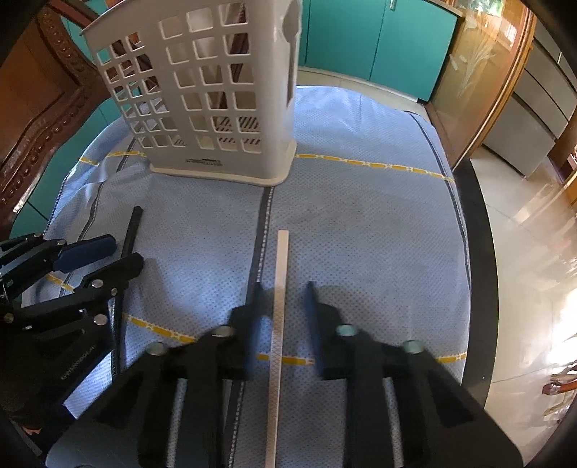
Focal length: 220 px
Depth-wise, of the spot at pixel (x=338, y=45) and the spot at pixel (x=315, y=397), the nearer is the spot at pixel (x=315, y=397).
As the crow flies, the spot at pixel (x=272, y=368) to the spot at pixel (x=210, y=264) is 75 mm.
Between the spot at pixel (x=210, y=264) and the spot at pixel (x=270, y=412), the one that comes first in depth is the spot at pixel (x=270, y=412).
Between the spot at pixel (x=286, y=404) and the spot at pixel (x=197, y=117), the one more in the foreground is the spot at pixel (x=286, y=404).
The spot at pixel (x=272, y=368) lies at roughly 106 mm from the camera.
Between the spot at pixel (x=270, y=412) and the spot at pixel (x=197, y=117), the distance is 184 mm.
